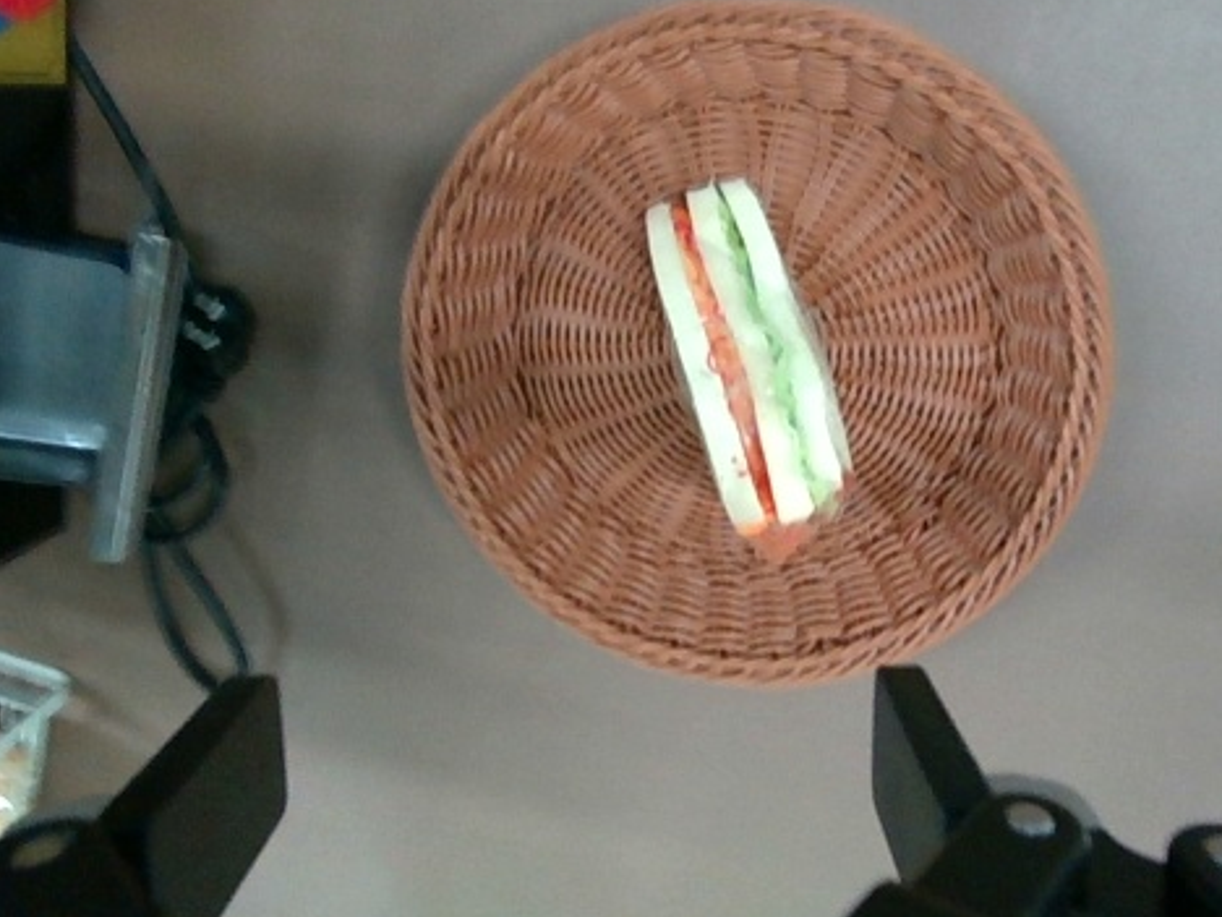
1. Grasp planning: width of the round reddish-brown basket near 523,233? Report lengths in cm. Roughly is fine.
Approx. 29 centimetres.
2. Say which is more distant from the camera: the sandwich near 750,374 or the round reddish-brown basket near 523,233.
The round reddish-brown basket.
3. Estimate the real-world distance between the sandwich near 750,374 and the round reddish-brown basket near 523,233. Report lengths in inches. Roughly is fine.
Approx. 5 inches.
